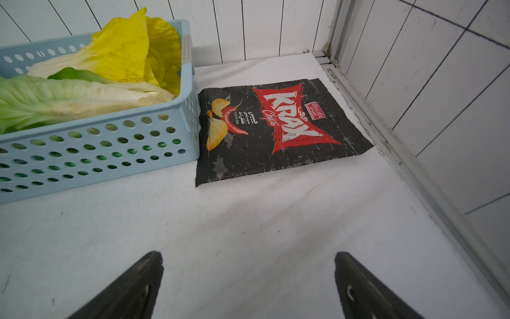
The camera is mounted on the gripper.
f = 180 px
Question: Tell me how the hand must move, in its own frame, to be at the perforated pale-blue plastic basket @ (55, 157). No need to be exact.
Answer: 18 cm left / 2 cm up / 8 cm forward.

